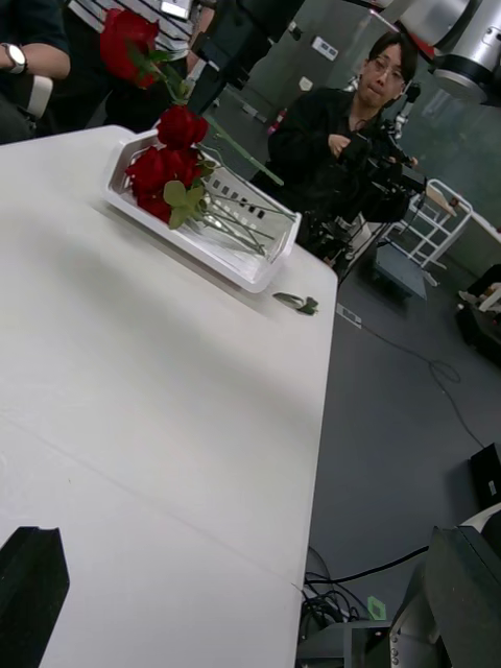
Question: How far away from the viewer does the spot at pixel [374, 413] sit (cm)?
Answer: about 216.4 centimetres

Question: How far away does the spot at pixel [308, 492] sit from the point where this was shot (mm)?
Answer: about 546 millimetres

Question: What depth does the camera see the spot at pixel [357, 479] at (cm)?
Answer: about 175.4 centimetres

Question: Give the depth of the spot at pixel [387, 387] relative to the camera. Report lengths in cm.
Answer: about 242.9 centimetres

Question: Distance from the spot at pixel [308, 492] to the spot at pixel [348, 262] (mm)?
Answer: about 845 millimetres

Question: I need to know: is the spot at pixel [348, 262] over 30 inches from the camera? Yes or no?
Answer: yes

